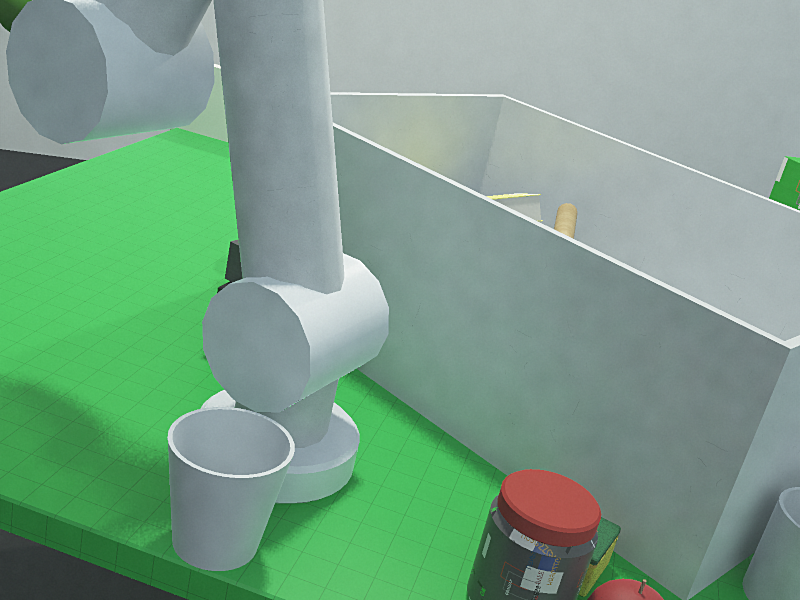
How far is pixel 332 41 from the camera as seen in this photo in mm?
4029

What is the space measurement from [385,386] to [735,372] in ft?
1.19

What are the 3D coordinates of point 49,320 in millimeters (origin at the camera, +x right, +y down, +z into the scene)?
(-336, 20, 926)

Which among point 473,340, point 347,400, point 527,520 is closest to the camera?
point 527,520

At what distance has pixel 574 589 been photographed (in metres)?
0.65

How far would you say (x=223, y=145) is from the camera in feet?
5.17

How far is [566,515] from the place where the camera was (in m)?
0.64

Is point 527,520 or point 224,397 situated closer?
point 527,520

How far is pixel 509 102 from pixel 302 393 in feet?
2.30

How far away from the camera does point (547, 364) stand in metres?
0.80

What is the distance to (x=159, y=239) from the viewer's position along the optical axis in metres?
1.16

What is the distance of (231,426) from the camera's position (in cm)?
68.9

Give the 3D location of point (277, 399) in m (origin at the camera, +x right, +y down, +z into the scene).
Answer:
(-0.089, 0.073, 0.704)

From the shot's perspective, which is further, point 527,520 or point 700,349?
point 700,349

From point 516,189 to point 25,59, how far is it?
0.74 m

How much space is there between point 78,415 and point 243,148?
275mm

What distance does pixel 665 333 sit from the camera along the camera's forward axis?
716 millimetres
